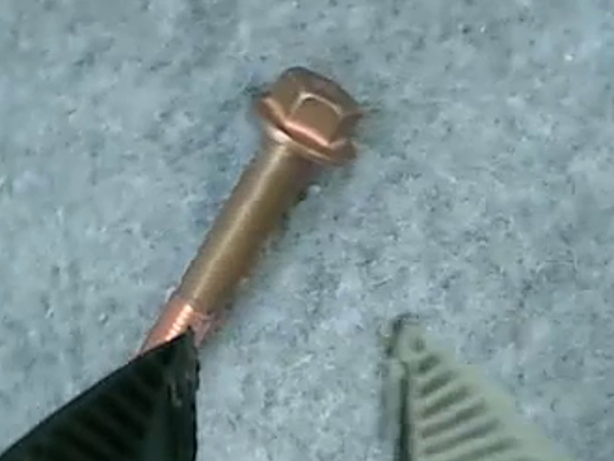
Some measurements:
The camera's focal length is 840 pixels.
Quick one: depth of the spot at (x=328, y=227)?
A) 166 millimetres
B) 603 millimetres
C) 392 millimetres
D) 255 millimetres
A

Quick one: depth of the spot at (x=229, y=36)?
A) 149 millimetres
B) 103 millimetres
A

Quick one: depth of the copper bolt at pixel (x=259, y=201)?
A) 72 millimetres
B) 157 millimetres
B

